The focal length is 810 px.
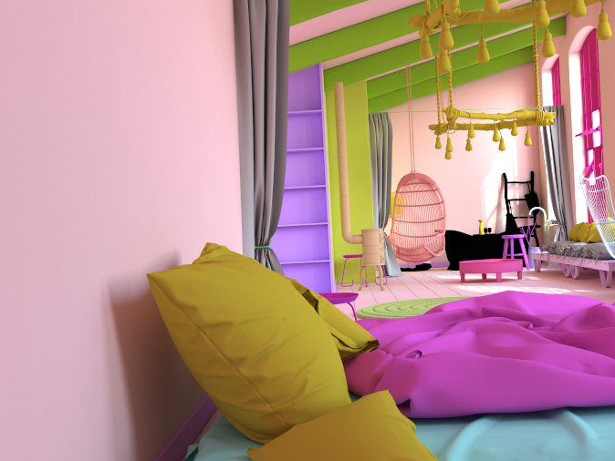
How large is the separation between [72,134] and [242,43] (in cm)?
368

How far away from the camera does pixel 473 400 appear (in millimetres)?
2490

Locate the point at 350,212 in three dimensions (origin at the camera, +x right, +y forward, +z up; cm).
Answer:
(66, 1230, 27)

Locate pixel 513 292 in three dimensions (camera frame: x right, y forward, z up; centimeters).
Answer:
(100, 392, -30)

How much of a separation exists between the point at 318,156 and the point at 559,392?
8.02 m

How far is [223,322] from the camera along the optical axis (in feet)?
7.67

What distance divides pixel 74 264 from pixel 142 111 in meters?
0.95

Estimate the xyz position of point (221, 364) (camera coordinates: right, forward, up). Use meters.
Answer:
(-0.25, 2.36, -0.39)

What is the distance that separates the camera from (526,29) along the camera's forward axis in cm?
1322

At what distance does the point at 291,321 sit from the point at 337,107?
28.2 feet

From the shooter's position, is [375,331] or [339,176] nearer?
[375,331]

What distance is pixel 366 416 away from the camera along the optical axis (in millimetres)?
2175

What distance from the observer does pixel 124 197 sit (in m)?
2.54

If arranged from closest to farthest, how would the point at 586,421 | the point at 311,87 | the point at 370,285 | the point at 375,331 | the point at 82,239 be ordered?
the point at 82,239, the point at 586,421, the point at 375,331, the point at 311,87, the point at 370,285

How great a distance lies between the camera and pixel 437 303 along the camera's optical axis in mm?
8051

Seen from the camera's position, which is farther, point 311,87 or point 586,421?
point 311,87

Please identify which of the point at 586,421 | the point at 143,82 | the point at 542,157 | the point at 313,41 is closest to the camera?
the point at 586,421

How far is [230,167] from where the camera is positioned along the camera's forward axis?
504 centimetres

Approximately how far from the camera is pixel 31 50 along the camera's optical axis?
1830mm

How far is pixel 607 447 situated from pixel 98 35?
187 centimetres

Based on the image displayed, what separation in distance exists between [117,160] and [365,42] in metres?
7.20

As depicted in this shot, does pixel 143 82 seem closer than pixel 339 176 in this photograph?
Yes

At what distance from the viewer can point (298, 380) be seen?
7.84ft
